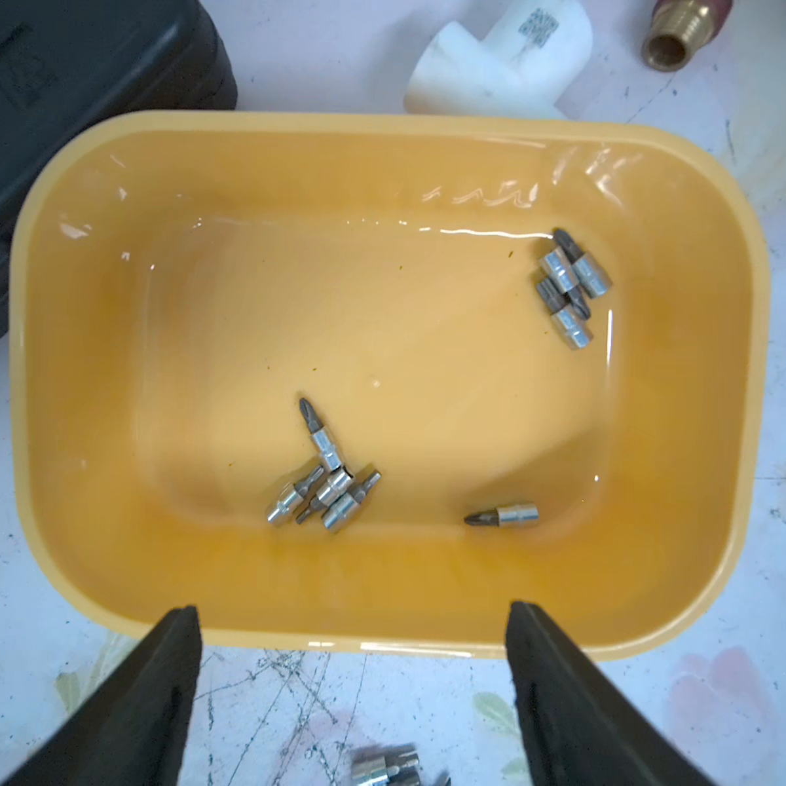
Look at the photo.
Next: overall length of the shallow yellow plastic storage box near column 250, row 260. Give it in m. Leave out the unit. 0.243
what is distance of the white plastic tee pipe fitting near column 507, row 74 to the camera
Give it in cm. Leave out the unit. 16.4
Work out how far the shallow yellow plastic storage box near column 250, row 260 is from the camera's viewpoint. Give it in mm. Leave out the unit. 203
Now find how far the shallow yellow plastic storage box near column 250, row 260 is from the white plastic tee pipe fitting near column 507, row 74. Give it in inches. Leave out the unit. 4.9
